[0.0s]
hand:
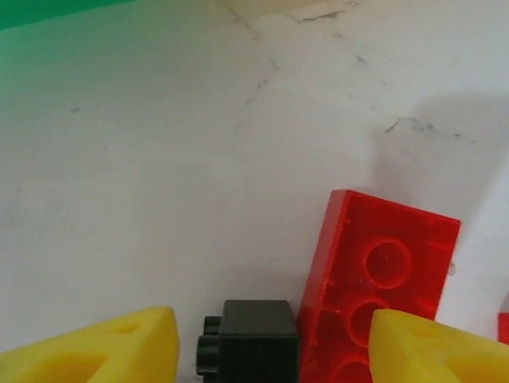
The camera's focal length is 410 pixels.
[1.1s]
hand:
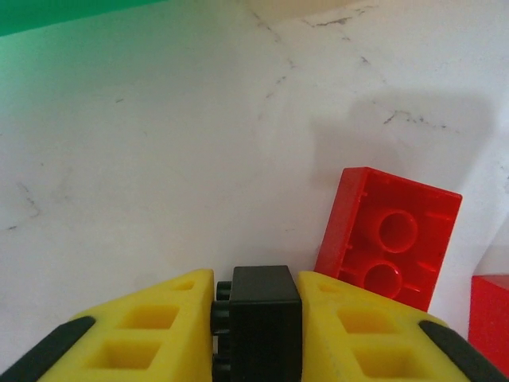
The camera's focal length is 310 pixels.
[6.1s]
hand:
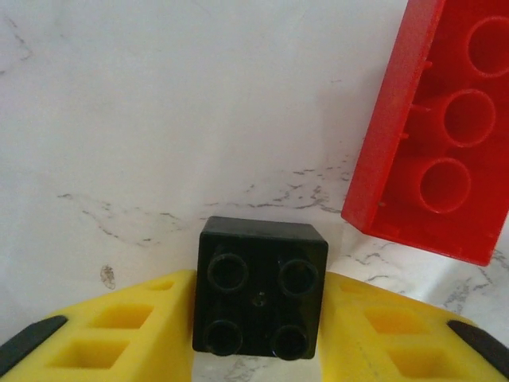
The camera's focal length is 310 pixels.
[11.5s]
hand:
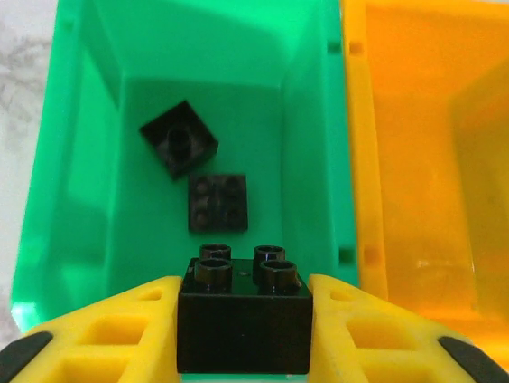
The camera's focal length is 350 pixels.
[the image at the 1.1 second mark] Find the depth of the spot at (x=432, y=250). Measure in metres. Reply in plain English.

About 0.10m.

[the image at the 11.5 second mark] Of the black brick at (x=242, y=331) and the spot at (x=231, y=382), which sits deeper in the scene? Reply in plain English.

The farther one is the spot at (x=231, y=382).

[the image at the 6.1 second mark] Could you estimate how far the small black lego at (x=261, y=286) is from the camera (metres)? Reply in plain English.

I'd say 0.08m.

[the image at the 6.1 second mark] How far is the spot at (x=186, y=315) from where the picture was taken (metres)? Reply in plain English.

Its depth is about 0.08m.

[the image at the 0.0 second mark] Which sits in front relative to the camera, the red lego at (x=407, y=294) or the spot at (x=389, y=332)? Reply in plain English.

That would be the spot at (x=389, y=332).

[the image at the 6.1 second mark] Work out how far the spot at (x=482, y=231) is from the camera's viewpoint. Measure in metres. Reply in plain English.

Estimated at 0.07m.

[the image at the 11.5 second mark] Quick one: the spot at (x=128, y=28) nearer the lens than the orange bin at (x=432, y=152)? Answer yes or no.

Yes.

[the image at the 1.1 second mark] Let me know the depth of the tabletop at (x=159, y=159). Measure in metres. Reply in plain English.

Somewhere near 0.11m.

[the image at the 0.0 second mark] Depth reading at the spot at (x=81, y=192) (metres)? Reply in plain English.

Roughly 0.12m.

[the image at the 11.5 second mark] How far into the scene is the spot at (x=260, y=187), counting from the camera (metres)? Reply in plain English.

Its depth is about 0.21m.

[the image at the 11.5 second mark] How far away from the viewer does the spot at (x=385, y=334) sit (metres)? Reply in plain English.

About 0.07m.

